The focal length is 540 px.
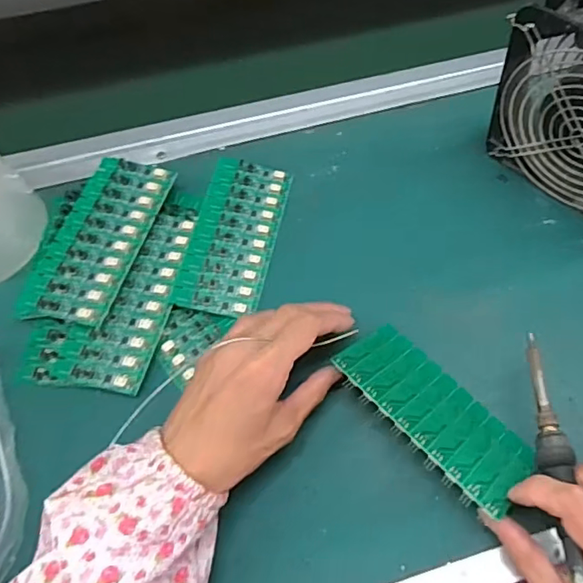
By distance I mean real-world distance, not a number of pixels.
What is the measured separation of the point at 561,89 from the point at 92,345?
0.376 meters

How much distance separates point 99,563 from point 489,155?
0.397 m

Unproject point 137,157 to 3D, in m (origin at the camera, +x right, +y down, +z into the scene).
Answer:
(-0.134, -0.122, 0.503)

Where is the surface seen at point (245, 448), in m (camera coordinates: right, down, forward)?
(-0.023, 0.087, 0.313)

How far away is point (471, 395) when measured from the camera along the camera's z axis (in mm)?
358

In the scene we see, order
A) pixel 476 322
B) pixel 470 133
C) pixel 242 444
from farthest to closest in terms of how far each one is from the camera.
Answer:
1. pixel 470 133
2. pixel 476 322
3. pixel 242 444

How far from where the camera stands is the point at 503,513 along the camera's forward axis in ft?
0.990

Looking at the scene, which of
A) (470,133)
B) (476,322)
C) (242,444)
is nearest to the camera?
(242,444)

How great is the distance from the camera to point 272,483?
0.349 metres

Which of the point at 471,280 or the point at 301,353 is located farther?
the point at 471,280

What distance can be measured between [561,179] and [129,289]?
346 millimetres

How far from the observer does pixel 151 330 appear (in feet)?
1.334

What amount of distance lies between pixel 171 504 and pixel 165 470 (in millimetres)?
18

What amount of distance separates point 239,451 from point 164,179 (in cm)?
24.3

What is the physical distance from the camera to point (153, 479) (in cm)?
30.3

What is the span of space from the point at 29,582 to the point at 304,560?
14.2cm

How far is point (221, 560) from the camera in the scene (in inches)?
13.12

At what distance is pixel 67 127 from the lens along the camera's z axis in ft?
2.225

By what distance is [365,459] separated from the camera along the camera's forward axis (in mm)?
351

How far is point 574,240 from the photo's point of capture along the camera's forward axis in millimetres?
398

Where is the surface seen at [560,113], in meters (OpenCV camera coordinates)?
(0.193, -0.128, 0.352)

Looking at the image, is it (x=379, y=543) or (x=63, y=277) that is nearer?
(x=379, y=543)

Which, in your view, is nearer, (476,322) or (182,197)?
(476,322)
